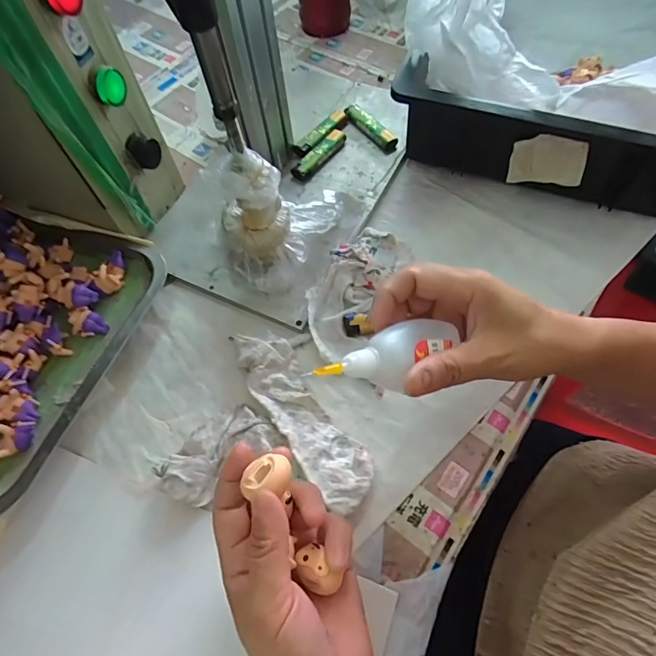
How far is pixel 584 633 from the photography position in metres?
0.274

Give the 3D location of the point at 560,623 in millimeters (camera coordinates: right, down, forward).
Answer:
(154, 196, 279)

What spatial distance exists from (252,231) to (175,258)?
11.1 cm

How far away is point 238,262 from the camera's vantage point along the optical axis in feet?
1.325

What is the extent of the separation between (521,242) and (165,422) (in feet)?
1.212

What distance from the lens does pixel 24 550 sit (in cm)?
31.7

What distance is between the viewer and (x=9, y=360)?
35.7cm

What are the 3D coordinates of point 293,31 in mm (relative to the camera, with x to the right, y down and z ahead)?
(-51, -442, 628)

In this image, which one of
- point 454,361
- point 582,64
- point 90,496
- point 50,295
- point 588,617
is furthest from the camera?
point 582,64

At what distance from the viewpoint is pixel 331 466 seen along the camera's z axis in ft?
1.056

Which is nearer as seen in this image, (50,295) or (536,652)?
(536,652)

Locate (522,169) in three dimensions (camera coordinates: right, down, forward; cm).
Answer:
(19.6, -16.0, 42.6)

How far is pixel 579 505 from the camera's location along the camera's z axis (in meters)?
0.363

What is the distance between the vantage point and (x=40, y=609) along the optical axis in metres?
0.301

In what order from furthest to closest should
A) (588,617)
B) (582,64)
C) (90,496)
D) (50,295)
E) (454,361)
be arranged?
(582,64) → (50,295) → (90,496) → (588,617) → (454,361)

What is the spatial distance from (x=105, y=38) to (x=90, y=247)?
185mm

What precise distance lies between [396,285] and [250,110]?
25.8 cm

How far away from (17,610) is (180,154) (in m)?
0.470

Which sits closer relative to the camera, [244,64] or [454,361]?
[454,361]

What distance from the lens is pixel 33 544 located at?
1.047ft

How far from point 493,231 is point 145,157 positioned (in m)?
0.346

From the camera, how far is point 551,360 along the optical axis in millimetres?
256

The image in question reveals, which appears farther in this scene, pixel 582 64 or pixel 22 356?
pixel 582 64
